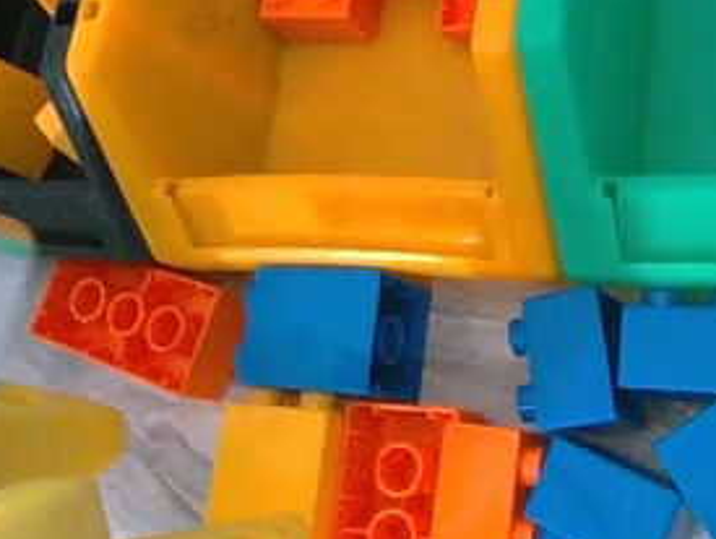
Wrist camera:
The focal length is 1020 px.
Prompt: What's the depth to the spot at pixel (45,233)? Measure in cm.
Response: 31.9 centimetres

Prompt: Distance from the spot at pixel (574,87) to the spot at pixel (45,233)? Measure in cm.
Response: 17.9 centimetres

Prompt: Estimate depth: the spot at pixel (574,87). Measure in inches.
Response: 8.2 inches

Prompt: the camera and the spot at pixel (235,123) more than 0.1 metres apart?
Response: Yes

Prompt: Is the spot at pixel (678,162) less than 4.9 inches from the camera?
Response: No

